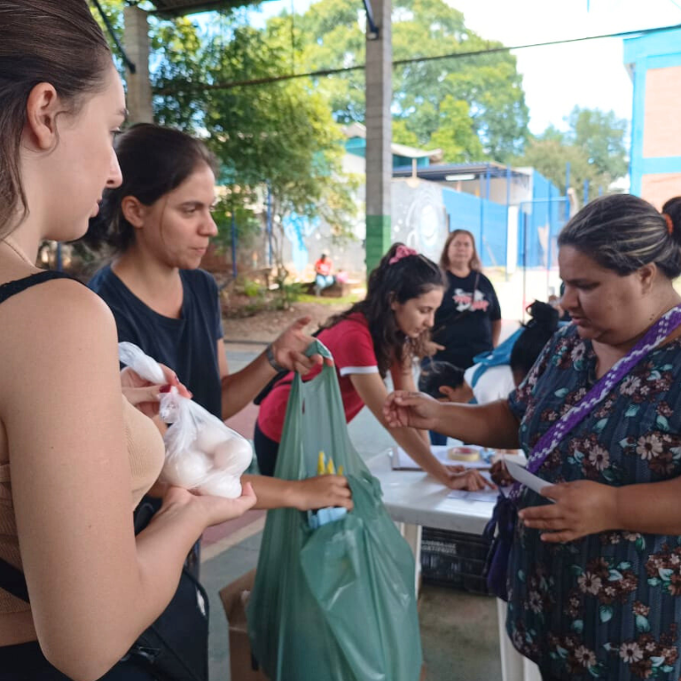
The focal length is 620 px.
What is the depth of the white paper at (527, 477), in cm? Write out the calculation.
Opposite edges: (503, 461), (544, 490)
Real size ≈ 11.5 cm
Apparent size = √((544 − 503)² + (490 − 461)²) = 50 px
Distance from the camera = focal length × real size ÷ apparent size = 620 × 11.5 ÷ 50 = 142.6 cm
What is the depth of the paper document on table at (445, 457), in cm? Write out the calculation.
Opposite edges: (389, 457), (491, 455)
Real size ≈ 40.7 cm
Apparent size = √((491 − 389)² + (457 − 455)²) = 102 px
Distance from the camera = focal length × real size ÷ apparent size = 620 × 40.7 ÷ 102 = 247.4 cm
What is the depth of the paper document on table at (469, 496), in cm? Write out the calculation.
Opposite edges: (447, 496), (497, 496)
Real size ≈ 17.4 cm
Apparent size = 497 − 447 = 50 px
Distance from the camera = focal length × real size ÷ apparent size = 620 × 17.4 ÷ 50 = 215.8 cm
